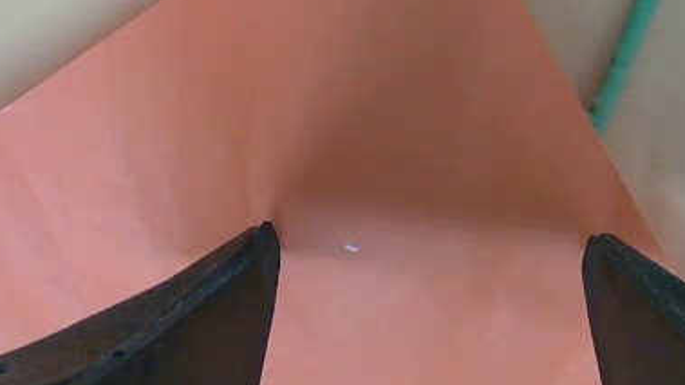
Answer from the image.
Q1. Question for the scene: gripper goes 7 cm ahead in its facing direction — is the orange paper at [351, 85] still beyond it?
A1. no

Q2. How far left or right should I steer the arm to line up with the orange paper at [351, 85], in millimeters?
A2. 17 mm to the left, more or less.

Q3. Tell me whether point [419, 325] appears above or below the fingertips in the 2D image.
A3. Point [419, 325] appears below the fingertips in the 2D image.

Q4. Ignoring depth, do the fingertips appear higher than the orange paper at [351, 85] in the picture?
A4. No.

